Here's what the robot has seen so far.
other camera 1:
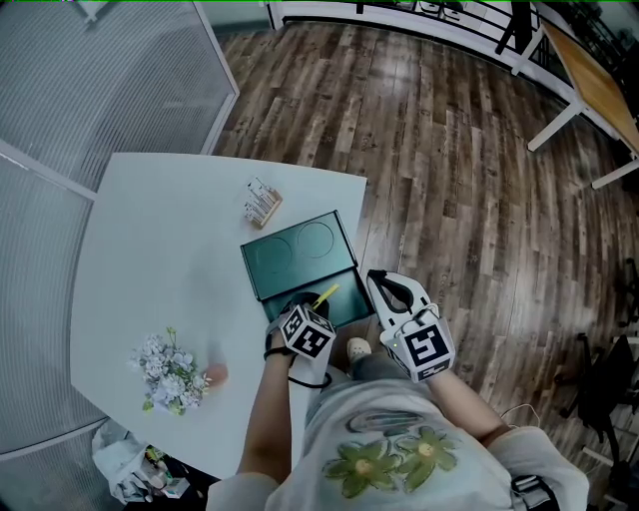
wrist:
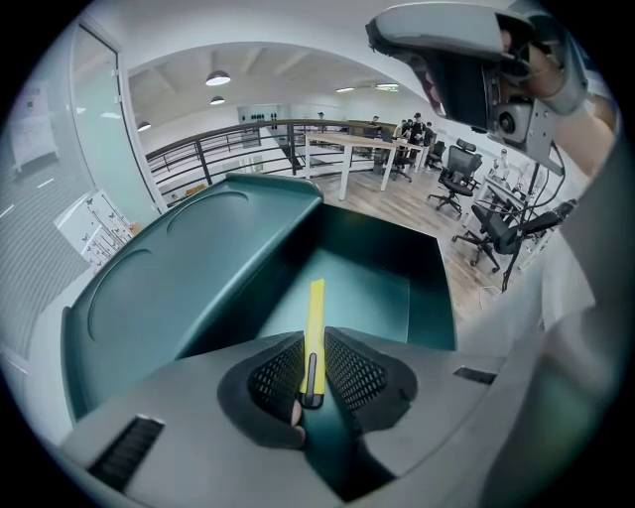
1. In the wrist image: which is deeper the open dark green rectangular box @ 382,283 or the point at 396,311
the open dark green rectangular box @ 382,283
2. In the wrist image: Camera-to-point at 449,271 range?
1.169 m
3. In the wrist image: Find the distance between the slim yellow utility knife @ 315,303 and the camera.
0.128 m
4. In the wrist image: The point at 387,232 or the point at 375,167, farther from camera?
the point at 375,167
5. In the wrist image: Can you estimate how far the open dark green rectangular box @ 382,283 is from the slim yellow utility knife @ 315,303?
0.076 m
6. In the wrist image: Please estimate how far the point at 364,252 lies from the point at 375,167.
3.872 m
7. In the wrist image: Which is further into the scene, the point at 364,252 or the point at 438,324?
the point at 364,252
